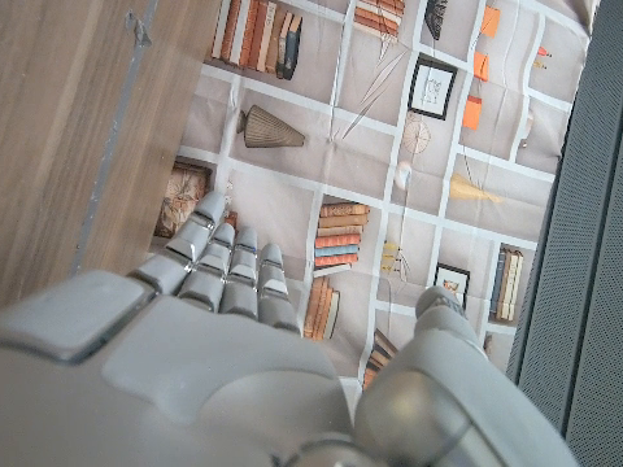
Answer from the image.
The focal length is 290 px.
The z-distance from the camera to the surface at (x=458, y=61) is 68.6 centimetres.
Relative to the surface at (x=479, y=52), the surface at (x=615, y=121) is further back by 60.7 centimetres.
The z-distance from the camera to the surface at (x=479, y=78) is 70.3 centimetres.
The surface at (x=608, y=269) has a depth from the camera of 117.8 centimetres.
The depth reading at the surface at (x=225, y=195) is 53.2 centimetres.
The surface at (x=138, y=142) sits 31.0 centimetres from the camera.
